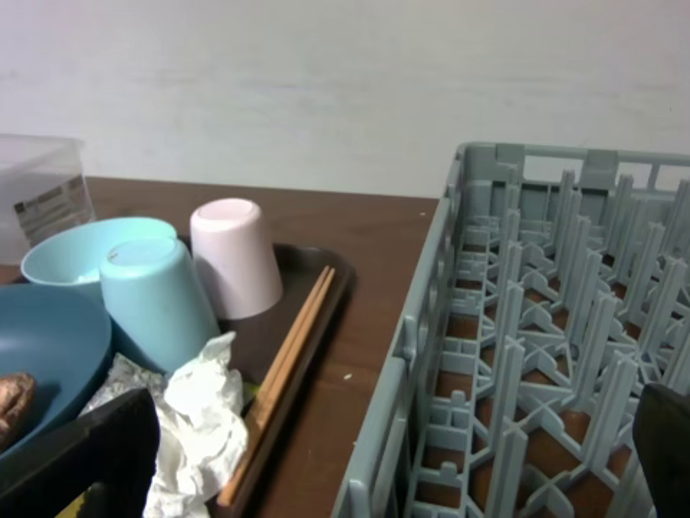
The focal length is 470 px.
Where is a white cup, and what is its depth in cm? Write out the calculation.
Pixel: (232, 239)
Edges: (219, 201), (249, 315)
Span in pixels = √((249 - 219)² + (315 - 201)²) = 118 px
Real span ≈ 9.7 cm
Distance = focal length · real span / span in pixels = 470 · 9.7 / 118 = 38.6 cm
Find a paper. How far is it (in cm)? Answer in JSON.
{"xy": [199, 396], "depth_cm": 27.5}
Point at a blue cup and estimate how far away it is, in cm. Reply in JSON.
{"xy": [158, 307], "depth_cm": 30.8}
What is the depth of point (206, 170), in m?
0.659
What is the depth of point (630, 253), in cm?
44.8
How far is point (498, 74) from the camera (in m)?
0.537
